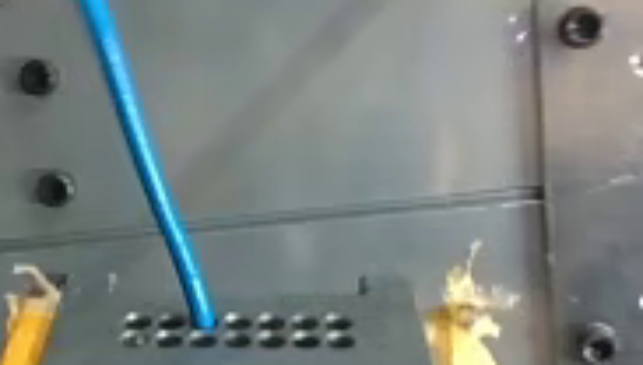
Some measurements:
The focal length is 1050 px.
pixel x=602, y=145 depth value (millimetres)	273
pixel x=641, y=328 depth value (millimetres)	279
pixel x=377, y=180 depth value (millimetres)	282
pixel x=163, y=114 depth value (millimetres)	284
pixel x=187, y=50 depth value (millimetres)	281
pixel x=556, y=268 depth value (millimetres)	279
